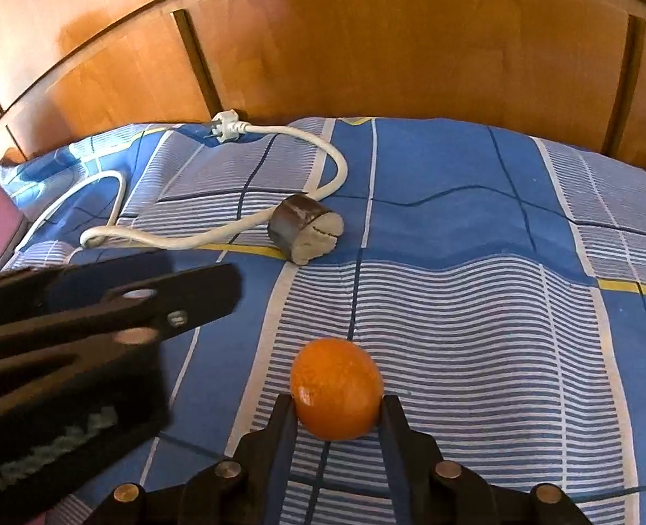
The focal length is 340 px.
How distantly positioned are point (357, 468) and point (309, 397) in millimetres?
35

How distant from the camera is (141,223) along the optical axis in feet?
0.729

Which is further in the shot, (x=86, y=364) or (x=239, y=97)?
(x=239, y=97)

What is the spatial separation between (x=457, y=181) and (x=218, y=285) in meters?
0.154

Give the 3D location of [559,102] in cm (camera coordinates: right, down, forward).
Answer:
(20.1, -15.0, 22.2)

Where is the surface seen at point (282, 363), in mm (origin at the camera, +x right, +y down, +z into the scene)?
(-18, 43, 142)

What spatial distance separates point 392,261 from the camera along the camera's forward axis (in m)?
0.167

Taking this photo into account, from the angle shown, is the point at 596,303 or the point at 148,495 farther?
the point at 596,303

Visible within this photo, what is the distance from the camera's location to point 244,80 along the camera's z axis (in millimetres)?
282

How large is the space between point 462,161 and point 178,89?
277mm

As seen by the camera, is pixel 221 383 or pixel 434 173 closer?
pixel 221 383

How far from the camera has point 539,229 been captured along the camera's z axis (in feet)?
0.521

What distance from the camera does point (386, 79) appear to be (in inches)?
10.13

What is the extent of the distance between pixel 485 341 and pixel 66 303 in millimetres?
162

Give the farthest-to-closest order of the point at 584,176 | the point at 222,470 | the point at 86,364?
the point at 584,176
the point at 222,470
the point at 86,364

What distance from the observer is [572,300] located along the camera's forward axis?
0.132 metres

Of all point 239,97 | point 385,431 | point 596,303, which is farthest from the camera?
point 239,97

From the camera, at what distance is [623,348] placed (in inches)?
4.41

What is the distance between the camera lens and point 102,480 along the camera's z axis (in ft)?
0.368

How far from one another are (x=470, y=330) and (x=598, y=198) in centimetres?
15.8

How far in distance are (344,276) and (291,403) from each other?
7.5cm

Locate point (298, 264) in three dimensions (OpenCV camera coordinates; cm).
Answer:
(-1.2, 0.1, 17.5)

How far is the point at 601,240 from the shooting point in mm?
155
